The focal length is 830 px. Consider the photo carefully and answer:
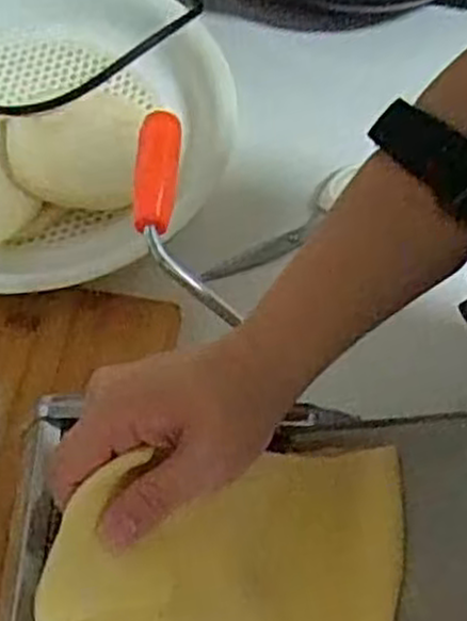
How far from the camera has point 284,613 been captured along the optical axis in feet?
1.20

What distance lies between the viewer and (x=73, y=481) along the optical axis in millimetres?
341

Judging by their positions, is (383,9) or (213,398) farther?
(383,9)

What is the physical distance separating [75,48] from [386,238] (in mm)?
422

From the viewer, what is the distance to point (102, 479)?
0.34 m

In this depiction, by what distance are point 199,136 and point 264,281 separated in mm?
114

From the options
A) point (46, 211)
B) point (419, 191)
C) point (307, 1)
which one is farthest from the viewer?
point (307, 1)

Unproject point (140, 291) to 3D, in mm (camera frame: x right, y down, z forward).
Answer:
(-64, -13, 570)

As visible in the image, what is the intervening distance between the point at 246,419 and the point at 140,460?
5.0 cm

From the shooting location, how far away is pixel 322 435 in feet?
1.33

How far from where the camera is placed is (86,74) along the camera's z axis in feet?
2.25

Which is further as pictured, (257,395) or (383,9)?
(383,9)

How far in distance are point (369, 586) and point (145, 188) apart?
0.23 metres

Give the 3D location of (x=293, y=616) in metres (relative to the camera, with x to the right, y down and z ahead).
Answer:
(0.027, 0.137, 0.366)

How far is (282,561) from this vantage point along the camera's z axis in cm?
37.5

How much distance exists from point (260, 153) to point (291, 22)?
149 millimetres

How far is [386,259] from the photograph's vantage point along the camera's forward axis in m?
0.36

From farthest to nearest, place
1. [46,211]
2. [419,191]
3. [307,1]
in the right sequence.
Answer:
[307,1] > [46,211] > [419,191]

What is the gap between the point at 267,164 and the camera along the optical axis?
62.4 centimetres

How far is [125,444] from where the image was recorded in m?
0.34

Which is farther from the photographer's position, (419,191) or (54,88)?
(54,88)

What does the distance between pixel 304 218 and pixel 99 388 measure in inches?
12.13

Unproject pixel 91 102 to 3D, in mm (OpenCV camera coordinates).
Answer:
(-108, -157, 635)
